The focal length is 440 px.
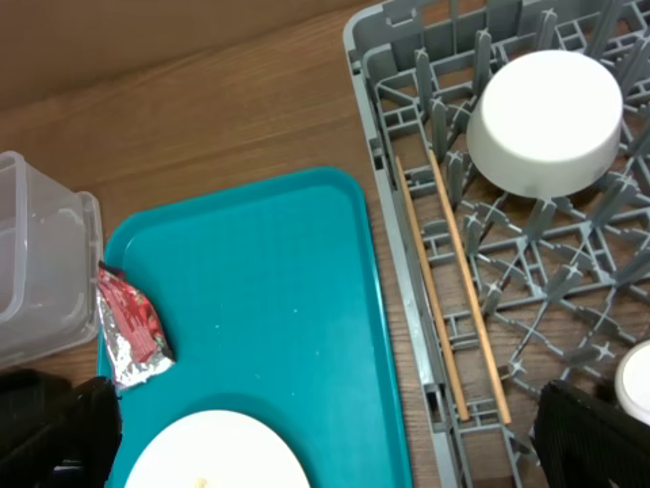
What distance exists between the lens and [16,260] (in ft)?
1.406

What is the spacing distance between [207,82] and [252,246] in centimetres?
24.4

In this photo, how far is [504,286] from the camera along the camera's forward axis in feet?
1.233

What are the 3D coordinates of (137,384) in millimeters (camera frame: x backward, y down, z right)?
(-448, 143, -192)

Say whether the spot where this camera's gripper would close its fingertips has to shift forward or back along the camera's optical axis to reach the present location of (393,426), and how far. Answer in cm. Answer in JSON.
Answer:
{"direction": "forward", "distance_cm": 27.2}

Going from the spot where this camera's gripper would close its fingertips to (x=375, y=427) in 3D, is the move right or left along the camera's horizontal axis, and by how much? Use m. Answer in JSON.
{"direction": "right", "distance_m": 0.043}

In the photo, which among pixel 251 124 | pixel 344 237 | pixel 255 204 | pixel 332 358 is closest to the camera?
pixel 332 358

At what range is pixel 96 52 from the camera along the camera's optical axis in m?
0.582

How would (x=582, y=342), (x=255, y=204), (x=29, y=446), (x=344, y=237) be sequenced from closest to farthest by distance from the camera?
(x=29, y=446)
(x=582, y=342)
(x=344, y=237)
(x=255, y=204)

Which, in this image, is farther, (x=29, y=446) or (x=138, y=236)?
(x=138, y=236)

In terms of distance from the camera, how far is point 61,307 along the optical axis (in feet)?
1.521

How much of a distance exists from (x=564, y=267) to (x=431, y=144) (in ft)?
0.588

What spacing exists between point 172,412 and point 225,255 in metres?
0.164

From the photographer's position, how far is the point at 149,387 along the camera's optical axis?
17.54 inches

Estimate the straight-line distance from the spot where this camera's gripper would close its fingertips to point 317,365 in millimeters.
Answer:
319

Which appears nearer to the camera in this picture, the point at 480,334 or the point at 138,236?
the point at 480,334

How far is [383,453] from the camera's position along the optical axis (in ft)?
1.197

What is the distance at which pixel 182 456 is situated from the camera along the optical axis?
404mm

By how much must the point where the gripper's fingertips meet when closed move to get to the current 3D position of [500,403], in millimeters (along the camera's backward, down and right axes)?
(-239, 87, 134)

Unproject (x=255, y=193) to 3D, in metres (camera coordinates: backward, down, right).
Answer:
(-0.480, -0.055, -0.076)

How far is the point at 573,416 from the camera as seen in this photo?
0.267 ft

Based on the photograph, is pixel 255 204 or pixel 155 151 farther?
pixel 155 151

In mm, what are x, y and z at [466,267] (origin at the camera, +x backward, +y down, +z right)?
(-374, 20, 120)

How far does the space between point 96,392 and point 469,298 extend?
321 millimetres

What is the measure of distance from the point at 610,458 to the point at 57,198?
566 millimetres

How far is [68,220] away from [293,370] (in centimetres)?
32.2

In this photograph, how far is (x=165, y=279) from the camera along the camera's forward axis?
0.484 m
